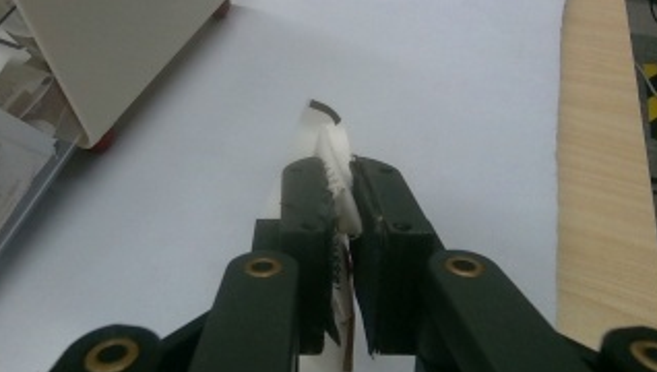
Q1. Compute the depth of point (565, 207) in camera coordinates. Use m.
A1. about 0.211 metres

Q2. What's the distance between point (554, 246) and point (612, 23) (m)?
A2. about 0.208 metres

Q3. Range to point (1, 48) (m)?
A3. about 0.138 metres

